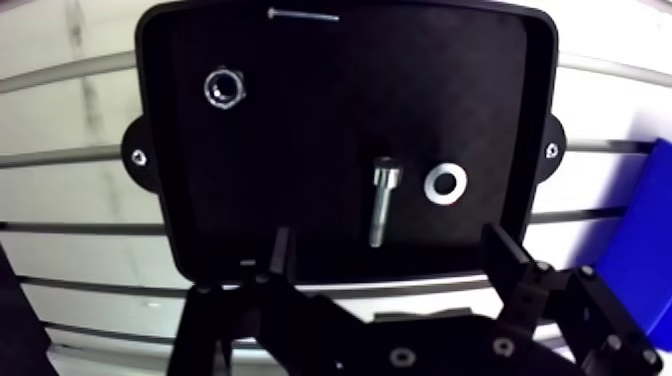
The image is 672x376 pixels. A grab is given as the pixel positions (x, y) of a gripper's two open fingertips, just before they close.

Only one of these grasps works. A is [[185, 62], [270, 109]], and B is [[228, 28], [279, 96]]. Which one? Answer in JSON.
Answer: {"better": "A", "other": "slips"}

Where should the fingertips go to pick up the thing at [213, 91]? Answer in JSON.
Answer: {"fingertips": [[200, 53], [254, 116]]}

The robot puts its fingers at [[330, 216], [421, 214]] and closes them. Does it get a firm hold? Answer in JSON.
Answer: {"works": true}

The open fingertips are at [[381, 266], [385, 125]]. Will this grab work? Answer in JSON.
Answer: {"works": false, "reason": "blocked"}

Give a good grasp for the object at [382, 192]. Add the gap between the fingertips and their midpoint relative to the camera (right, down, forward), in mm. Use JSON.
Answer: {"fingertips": [[350, 203], [405, 202]], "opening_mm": 29, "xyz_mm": [29, 6, 198]}

